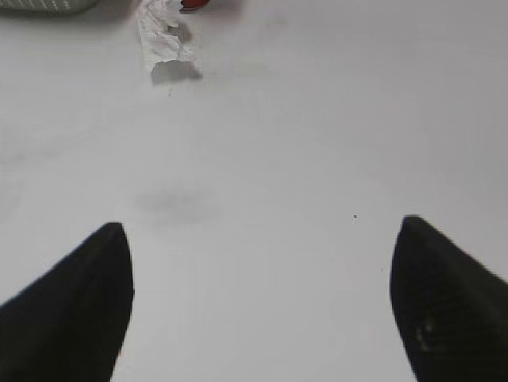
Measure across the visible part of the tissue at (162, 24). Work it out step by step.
Real size ≈ 3.5 cm
Opposite edges: (139, 30), (177, 21)
Size in the image = √((177 − 139)² + (30 − 21)²) = 39 px
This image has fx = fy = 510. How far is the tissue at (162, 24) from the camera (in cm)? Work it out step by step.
Distance from the camera = focal length × real size ÷ size in the image = 510 × 3.5 ÷ 39 = 45.8 cm
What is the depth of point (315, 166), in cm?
41.1
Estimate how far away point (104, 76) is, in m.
0.45
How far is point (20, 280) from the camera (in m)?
0.34
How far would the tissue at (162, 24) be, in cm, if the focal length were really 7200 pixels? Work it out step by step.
Distance from the camera = focal length × real size ÷ size in the image = 7200 × 3.5 ÷ 39 = 646.2 cm
